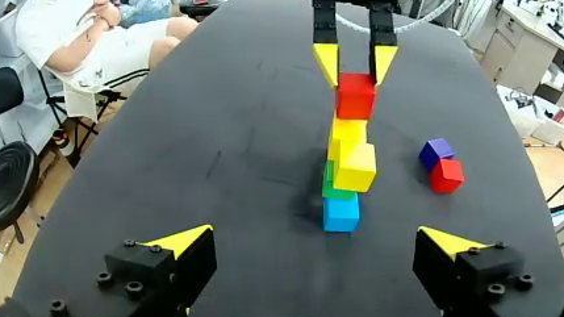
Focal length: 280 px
Where would you grab the purple cube at column 437, row 149, its left or right side, to pull it out toward the nearest side edge of the image?
=> right
If you set aside whichever of the red cube at column 355, row 91 and the purple cube at column 437, row 149 is farther from the camera, is the red cube at column 355, row 91 what remains?
=> yes
A box must be placed so both the purple cube at column 437, row 149 and the blue cube at column 341, row 219 are to its left in the image. Which one should it sit just beside, the purple cube at column 437, row 149 or the blue cube at column 341, row 219?
=> the purple cube
